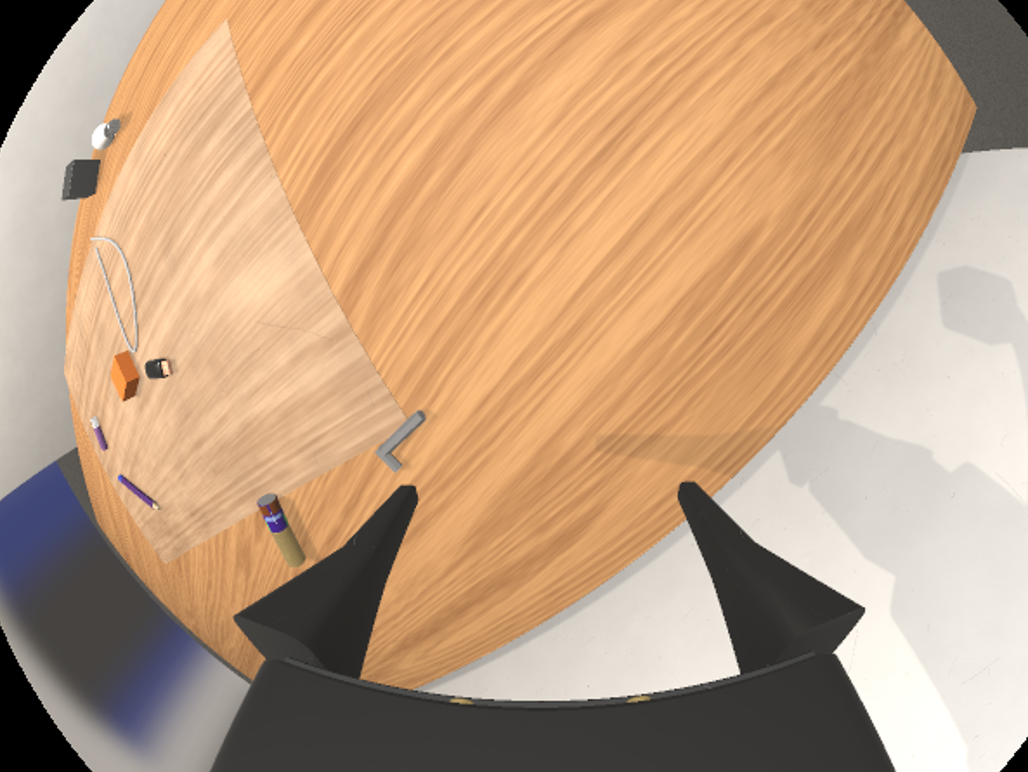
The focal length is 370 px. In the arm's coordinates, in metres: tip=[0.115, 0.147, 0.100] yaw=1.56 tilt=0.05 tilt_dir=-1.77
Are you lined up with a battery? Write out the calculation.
Battery: pixel (281, 529)
Going straight down, the gripper lands at: (552, 429)
Gap right in the picture ≈ -0.211 m
Gap up in the picture ≈ -0.090 m
Picture right, in the arm's axes = (cos(yaw), sin(yaw)) = (cos(1.56), sin(1.56)) = (0.011, 1.000)
Picture up, in the arm's axes = (-sin(yaw), cos(yaw)) = (-1.000, 0.011)
Move = gap right · picture right + gap up · picture up = -0.211 · (0.011, 1.000) + (-0.090) · (-1.000, 0.011) = (0.088, -0.212) m
Goal = tip + move = (0.115, 0.147) + (0.088, -0.212) = (0.203, -0.065) m
Length of the move = √(0.088² + (-0.212)²) = 0.230 m
Lined up (within 0.02 m)? 0.230 ≥ 0.02, so no
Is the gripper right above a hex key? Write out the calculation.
Hex key: pixel (399, 438)
Going straight down, the gripper lands at: (552, 429)
Gap right in the picture ≈ -0.086 m
Gap up in the picture ≈ -0.004 m
Picture right, in the arm's axes = (cos(yaw), sin(yaw)) = (cos(1.56), sin(1.56)) = (0.011, 1.000)
Picture up, in the arm's axes = (-sin(yaw), cos(yaw)) = (-1.000, 0.011)
Move = gap right · picture right + gap up · picture up = -0.086 · (0.011, 1.000) + (-0.004) · (-1.000, 0.011) = (0.003, -0.086) m
Goal = tip + move = (0.115, 0.147) + (0.003, -0.086) = (0.118, 0.061) m
Length of the move = √(0.003² + (-0.086)²) = 0.086 m
Lined up (within 0.02 m)? 0.086 ≥ 0.02, so no
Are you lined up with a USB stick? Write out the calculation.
USB stick: pixel (158, 368)
Going straight down, the gripper lands at: (552, 429)
Gap right in the picture ≈ -0.330 m
Gap up in the picture ≈ 0.042 m
Picture right, in the arm's axes = (cos(yaw), sin(yaw)) = (cos(1.56), sin(1.56)) = (0.011, 1.000)
Picture up, in the arm's axes = (-sin(yaw), cos(yaw)) = (-1.000, 0.011)
Move = gap right · picture right + gap up · picture up = -0.330 · (0.011, 1.000) + 0.042 · (-1.000, 0.011) = (-0.046, -0.330) m
Goal = tip + move = (0.115, 0.147) + (-0.046, -0.330) = (0.069, -0.183) m
Length of the move = √((-0.046)² + (-0.330)²) = 0.333 m
Lined up (within 0.02 m)? 0.333 ≥ 0.02, so no
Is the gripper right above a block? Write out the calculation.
Block: pixel (129, 379)
Going straight down, the gripper lands at: (552, 429)
Gap right in the picture ≈ -0.403 m
Gap up in the picture ≈ 0.035 m
Picture right, in the arm's axes = (cos(yaw), sin(yaw)) = (cos(1.56), sin(1.56)) = (0.011, 1.000)
Picture up, in the arm's axes = (-sin(yaw), cos(yaw)) = (-1.000, 0.011)
Move = gap right · picture right + gap up · picture up = -0.403 · (0.011, 1.000) + 0.035 · (-1.000, 0.011) = (-0.039, -0.403) m
Goal = tip + move = (0.115, 0.147) + (-0.039, -0.403) = (0.076, -0.256) m
Length of the move = √((-0.039)² + (-0.403)²) = 0.405 m
Lined up (within 0.02 m)? 0.405 ≥ 0.02, so no
